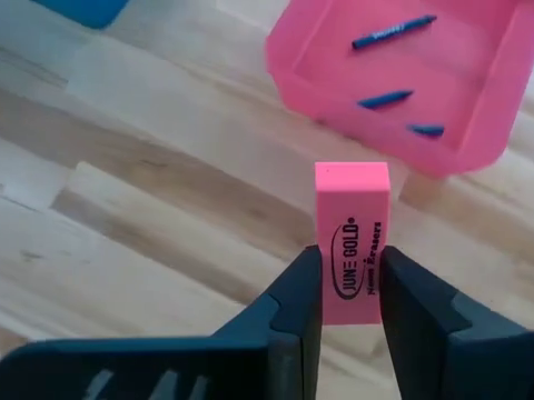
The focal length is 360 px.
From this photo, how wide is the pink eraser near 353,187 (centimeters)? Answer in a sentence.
To fit around the pink eraser near 353,187, the fingers should spread 1.9 cm.
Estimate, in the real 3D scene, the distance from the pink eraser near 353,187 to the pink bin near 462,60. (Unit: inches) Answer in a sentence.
The Euclidean distance from the pink eraser near 353,187 to the pink bin near 462,60 measures 12.1 in.
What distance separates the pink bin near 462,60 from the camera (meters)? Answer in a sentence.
In camera coordinates, the pink bin near 462,60 has a depth of 0.344 m.
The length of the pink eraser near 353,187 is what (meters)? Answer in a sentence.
The maximum extent of the pink eraser near 353,187 is roughly 0.049 m.
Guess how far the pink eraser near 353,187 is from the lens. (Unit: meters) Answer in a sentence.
The pink eraser near 353,187 appears at a camera distance of 0.096 m.
